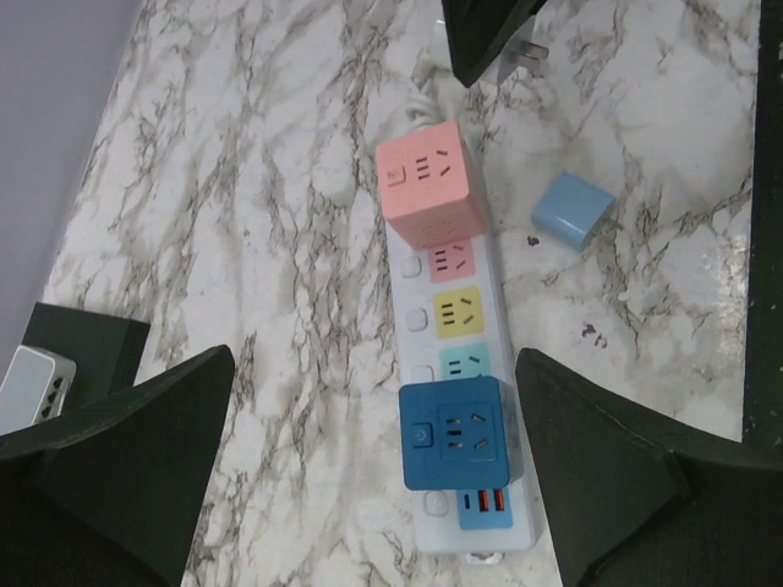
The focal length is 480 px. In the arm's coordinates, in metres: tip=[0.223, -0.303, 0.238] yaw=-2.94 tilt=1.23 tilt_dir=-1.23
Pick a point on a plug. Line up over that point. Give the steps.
Plug: pixel (433, 201)
Spot straight below the gripper: (472, 404)
Offset right in the picture ≈ -0.016 m
Offset up in the picture ≈ 0.127 m
Picture right, in the arm's axes = (cos(yaw), sin(yaw)) = (cos(-2.94), sin(-2.94)) = (-0.980, -0.200)
Picture up, in the arm's axes = (-sin(yaw), cos(yaw)) = (0.200, -0.980)
Move = offset right × picture right + offset up × picture up = -0.016 × (-0.980, -0.200) + 0.127 × (0.200, -0.980) = (0.041, -0.121) m
Goal = tip + move = (0.223, -0.303) + (0.041, -0.121) = (0.264, -0.424) m
Length of the move = √(0.041² + (-0.121)²) = 0.128 m
Lined up already (within 0.02 m)? 0.128 ≥ 0.02, so no
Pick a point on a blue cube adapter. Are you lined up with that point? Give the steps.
Blue cube adapter: pixel (575, 204)
Spot straight below the gripper: (472, 404)
Offset right in the picture ≈ 0.067 m
Offset up in the picture ≈ 0.140 m
Picture right, in the arm's axes = (cos(yaw), sin(yaw)) = (cos(-2.94), sin(-2.94)) = (-0.980, -0.200)
Picture up, in the arm's axes = (-sin(yaw), cos(yaw)) = (0.200, -0.980)
Move = offset right × picture right + offset up × picture up = 0.067 × (-0.980, -0.200) + 0.140 × (0.200, -0.980) = (-0.038, -0.151) m
Goal = tip + move = (0.223, -0.303) + (-0.038, -0.151) = (0.185, -0.454) m
Length of the move = √((-0.038)² + (-0.151)²) = 0.156 m
Lined up (within 0.02 m)? 0.156 ≥ 0.02, so no
